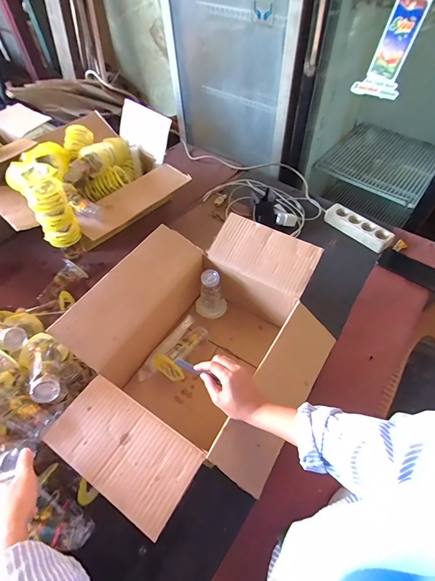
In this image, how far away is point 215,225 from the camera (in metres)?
0.952

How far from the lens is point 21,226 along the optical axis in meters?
0.711

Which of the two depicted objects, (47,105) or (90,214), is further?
(47,105)

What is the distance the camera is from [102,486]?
427 mm

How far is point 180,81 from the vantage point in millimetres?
1135

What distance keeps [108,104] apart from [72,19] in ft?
3.188

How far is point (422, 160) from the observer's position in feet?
4.350

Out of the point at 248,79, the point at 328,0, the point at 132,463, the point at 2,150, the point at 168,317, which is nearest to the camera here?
the point at 132,463

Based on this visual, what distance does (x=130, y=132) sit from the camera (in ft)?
3.104

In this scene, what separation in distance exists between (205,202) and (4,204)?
547 millimetres

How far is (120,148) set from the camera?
2.942 ft

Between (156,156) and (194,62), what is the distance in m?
0.449

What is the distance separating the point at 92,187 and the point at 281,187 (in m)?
0.624

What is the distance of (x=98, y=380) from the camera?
51.5 cm

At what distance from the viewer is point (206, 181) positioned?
1153mm

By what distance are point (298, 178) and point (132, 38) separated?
1358 mm

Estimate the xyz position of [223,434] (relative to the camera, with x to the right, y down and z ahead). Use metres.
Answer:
(0.009, 0.228, 0.474)

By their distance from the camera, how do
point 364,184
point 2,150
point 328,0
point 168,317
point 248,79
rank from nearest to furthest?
point 168,317 < point 328,0 < point 2,150 < point 248,79 < point 364,184

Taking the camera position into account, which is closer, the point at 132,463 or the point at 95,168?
the point at 132,463

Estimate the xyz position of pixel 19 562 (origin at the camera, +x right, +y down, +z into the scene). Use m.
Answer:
(-0.174, 0.240, 0.264)

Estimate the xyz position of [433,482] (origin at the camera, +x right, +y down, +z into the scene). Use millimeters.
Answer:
(205, 181, 284)

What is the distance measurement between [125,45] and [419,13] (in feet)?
5.237

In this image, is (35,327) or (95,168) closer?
(35,327)
